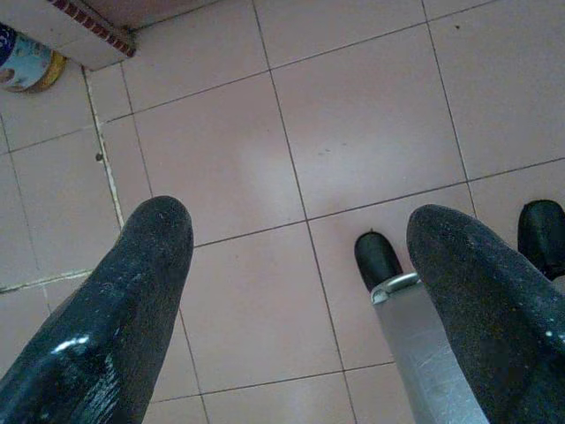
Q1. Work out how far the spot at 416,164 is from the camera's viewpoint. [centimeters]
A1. 64.2

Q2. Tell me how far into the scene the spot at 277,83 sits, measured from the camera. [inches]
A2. 26.7

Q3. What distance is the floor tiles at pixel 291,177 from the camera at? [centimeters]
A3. 68.1

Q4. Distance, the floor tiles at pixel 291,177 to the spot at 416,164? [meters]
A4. 0.228

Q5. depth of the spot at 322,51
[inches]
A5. 26.0

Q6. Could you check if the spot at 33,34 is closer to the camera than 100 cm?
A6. yes

